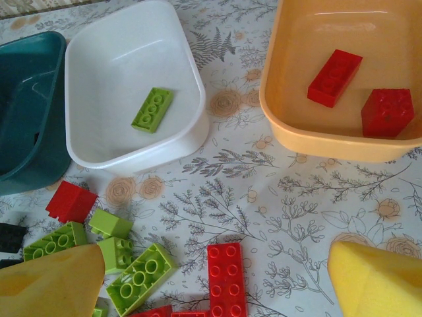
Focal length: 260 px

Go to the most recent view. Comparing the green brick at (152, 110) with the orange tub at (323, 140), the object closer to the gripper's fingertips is the orange tub.
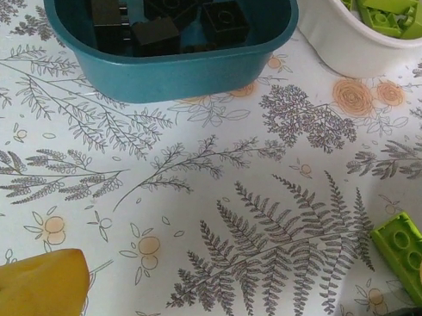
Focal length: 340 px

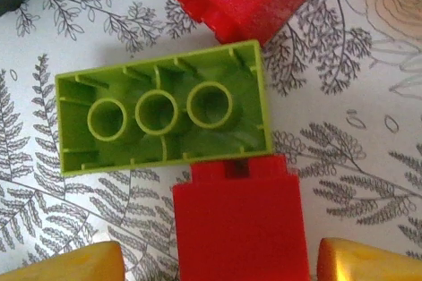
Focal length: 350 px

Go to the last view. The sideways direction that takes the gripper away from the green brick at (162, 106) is right.
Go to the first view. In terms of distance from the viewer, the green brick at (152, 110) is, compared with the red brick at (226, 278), farther.
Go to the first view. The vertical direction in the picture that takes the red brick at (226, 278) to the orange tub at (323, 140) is up.
